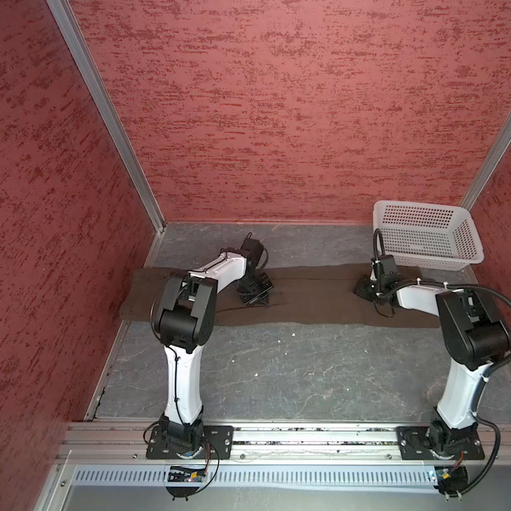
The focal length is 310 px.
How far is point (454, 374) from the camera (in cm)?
59.9
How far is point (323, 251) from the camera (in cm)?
115.3
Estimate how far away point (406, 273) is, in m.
1.10
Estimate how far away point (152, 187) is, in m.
1.14
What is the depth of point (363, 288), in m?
0.94
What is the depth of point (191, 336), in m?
0.56
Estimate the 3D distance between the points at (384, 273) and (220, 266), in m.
0.43
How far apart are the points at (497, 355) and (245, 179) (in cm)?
88.7
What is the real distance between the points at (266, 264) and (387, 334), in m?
0.43
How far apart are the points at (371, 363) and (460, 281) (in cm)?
45.8
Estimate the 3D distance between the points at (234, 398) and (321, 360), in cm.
26.2
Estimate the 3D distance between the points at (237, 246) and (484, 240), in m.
0.89
